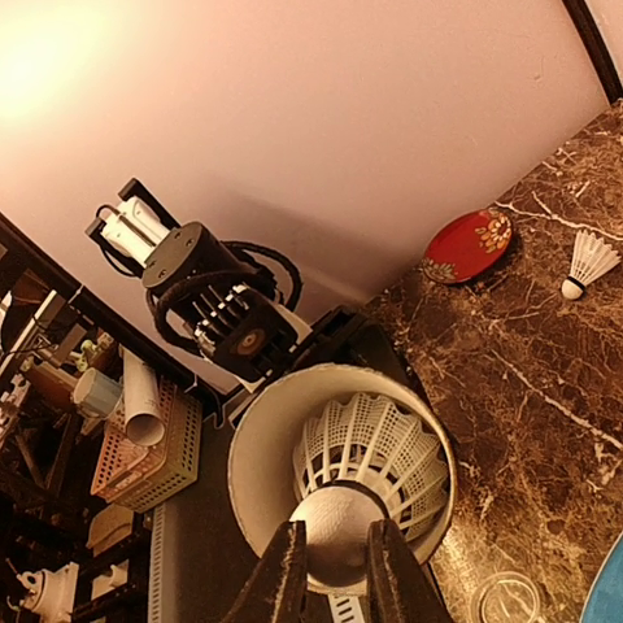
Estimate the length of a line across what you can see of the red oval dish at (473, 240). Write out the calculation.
Physical span ≈ 15.7 cm
Edges: (425, 274), (508, 219)
Span in the image = √((508 − 425)² + (274 − 219)²) = 100 px
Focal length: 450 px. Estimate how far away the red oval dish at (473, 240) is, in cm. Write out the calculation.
Distance from the camera = focal length × physical span ÷ span in the image = 450 × 15.7 ÷ 100 = 70.7 cm
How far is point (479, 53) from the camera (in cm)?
63.5
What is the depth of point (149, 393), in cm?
70.7
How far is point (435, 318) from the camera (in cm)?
63.4
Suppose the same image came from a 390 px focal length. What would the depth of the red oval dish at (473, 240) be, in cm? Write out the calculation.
Distance from the camera = focal length × physical span ÷ span in the image = 390 × 15.7 ÷ 100 = 61.2 cm
